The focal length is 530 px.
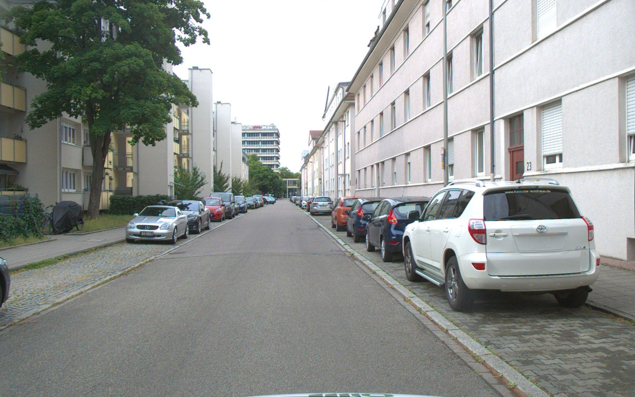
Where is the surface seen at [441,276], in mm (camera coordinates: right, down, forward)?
(1866, 1206, 8372)

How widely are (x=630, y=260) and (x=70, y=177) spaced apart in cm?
3176

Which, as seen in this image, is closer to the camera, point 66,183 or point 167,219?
point 167,219

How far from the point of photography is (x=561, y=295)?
24.3 feet

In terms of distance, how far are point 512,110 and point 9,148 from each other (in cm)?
2620

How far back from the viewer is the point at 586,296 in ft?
23.2

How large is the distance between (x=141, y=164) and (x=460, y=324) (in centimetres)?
3779

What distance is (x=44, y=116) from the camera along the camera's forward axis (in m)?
27.7

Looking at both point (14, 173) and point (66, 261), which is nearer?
point (66, 261)

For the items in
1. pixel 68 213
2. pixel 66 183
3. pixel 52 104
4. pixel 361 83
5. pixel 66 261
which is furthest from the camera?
pixel 361 83

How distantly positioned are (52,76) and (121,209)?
11.6m

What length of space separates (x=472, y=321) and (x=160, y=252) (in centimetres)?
1219

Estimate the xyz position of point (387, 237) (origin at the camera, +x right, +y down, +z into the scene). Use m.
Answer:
(1.50, 0.92, 12.35)

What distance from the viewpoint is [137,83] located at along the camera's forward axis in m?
30.1

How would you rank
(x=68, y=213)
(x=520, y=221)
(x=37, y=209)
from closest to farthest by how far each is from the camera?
(x=520, y=221) → (x=37, y=209) → (x=68, y=213)

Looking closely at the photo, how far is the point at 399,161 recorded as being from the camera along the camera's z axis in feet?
94.6

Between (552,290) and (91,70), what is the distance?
23.8 m

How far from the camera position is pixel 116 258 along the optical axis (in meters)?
14.2

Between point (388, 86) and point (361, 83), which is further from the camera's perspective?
point (361, 83)

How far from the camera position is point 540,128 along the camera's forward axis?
13.0m

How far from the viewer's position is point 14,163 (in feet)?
98.8

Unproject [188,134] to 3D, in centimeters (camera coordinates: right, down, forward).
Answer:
(-1690, -728, 6718)

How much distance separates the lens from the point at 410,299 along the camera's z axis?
26.5 ft
